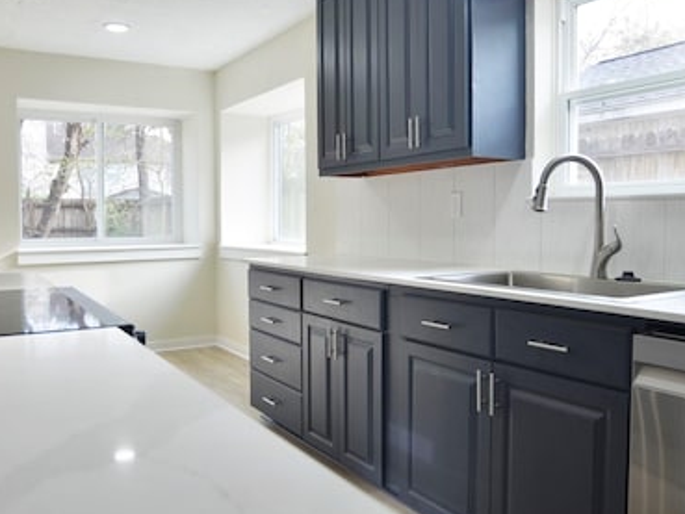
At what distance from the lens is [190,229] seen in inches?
211

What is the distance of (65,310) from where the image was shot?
149 centimetres

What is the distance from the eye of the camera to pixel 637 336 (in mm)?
1541

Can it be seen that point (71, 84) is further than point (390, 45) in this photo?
Yes

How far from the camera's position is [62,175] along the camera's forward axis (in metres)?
4.99

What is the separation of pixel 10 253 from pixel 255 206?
6.15 feet

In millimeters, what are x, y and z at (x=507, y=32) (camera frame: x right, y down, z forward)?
(635, -869, 2522)

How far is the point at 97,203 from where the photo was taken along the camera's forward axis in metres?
5.11

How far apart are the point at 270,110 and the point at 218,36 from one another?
36.1 inches

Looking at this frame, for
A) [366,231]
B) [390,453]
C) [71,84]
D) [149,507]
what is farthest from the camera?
[71,84]

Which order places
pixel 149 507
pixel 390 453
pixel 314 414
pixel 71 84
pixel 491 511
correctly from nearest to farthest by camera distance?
1. pixel 149 507
2. pixel 491 511
3. pixel 390 453
4. pixel 314 414
5. pixel 71 84

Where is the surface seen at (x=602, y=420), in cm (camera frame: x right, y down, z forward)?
(64, 41, 164)

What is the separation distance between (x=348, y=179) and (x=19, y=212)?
2.55 metres

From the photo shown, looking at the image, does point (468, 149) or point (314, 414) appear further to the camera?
point (314, 414)

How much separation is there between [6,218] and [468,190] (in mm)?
3421

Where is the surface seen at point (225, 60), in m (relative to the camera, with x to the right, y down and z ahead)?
(-0.90, -1.51, 4.90)

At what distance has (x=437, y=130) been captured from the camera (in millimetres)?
2552

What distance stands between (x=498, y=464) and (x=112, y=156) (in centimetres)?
424

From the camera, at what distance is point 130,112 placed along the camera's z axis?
5.07 m

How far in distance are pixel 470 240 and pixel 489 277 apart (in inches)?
12.9

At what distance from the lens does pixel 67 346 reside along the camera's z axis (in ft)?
3.60

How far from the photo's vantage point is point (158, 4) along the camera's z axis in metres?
3.62

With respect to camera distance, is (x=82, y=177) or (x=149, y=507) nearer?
(x=149, y=507)
